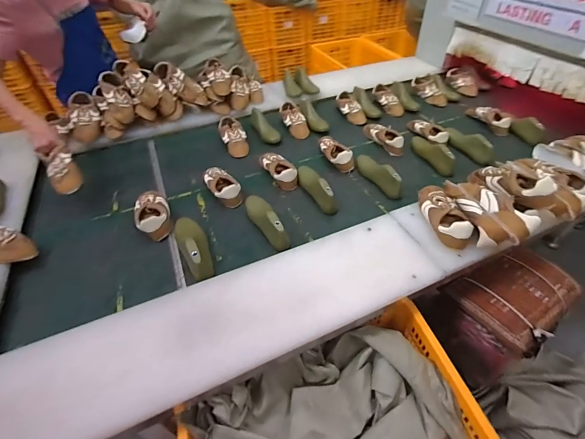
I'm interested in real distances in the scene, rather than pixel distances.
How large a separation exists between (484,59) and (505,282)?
1188 mm

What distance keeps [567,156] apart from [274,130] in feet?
3.451

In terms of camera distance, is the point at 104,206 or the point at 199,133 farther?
the point at 199,133

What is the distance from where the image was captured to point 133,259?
35.71 inches

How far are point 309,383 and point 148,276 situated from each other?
0.499 metres

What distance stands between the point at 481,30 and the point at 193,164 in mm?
1500

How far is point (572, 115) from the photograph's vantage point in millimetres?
1213

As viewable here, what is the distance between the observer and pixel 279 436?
0.733 metres

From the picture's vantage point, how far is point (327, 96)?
1512mm

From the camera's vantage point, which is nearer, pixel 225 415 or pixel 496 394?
pixel 225 415

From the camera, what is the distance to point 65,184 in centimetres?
95.8

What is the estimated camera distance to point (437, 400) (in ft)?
2.387

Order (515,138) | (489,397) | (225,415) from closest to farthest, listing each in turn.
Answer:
(225,415), (489,397), (515,138)

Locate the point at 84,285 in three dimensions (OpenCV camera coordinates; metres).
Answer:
(-0.511, 0.160, 0.828)

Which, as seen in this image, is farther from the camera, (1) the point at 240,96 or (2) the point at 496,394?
(1) the point at 240,96

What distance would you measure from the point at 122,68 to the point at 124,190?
0.529 meters

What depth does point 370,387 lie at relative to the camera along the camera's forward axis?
29.48 inches

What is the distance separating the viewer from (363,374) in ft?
2.495

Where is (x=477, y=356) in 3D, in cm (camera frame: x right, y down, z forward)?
(54.6, 40.0, 91.9)

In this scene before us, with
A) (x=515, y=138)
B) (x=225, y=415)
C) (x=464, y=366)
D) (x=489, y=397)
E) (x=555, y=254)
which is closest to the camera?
(x=225, y=415)

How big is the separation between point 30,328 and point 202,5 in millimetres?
1427

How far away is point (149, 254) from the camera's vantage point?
0.929 metres

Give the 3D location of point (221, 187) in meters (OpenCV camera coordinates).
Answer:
(-0.229, -0.107, 1.054)
